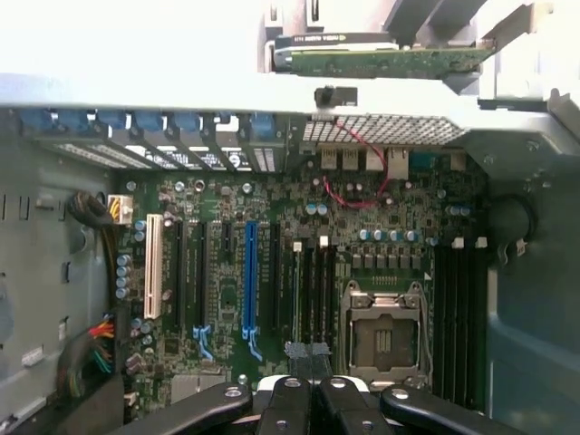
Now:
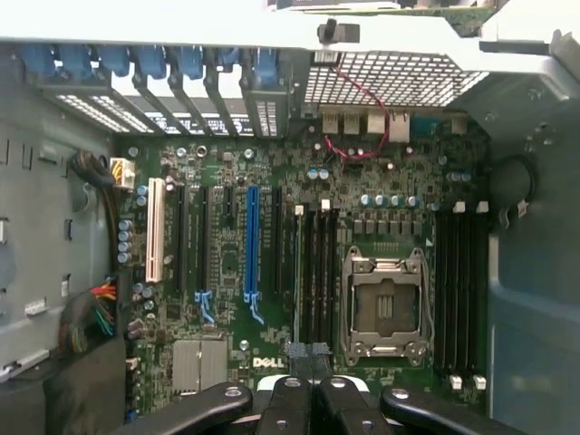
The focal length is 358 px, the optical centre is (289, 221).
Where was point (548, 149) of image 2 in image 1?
[547, 192]
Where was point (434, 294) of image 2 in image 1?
[433, 329]
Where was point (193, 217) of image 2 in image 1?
[191, 251]
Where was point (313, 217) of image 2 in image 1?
[311, 252]
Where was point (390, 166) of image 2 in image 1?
[388, 201]
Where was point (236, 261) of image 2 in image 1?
[235, 295]
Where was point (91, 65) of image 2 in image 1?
[87, 118]
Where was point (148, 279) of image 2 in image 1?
[146, 316]
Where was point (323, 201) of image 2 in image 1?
[322, 238]
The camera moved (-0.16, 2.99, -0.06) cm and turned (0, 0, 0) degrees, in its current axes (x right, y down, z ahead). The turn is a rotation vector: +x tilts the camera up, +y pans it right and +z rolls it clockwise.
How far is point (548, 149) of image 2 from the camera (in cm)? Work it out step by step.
Same point in image 1: (547, 192)
Lens distortion: small
Without the rotation = (547, 192) rotated by (0, 0, 0) degrees = (547, 192)
Parallax in y = 192 − 149 = 43 px
Pixels from centre = 192 − 221 = -29 px
Depth = (focal length × move down − pixels from centre × move ahead) ÷ parallax = (358 × 2.99 − (-29) × (-0.06)) ÷ 43 = (1070.42 − 1.74) ÷ 43 = 1068.68 ÷ 43 = 24.9 cm
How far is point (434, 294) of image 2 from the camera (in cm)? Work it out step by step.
Same point in image 1: (433, 329)
Lens distortion: small
Without the rotation = (433, 329) rotated by (0, 0, 0) degrees = (433, 329)
Parallax in y = 329 − 294 = 35 px
Pixels from centre = 329 − 221 = 108 px
Depth = (focal length × move down − pixels from centre × move ahead) ÷ parallax = (358 × 2.99 − 108 × (-0.06)) ÷ 35 = (1070.42 − (-6.48)) ÷ 35 = 1076.9 ÷ 35 = 30.8 cm
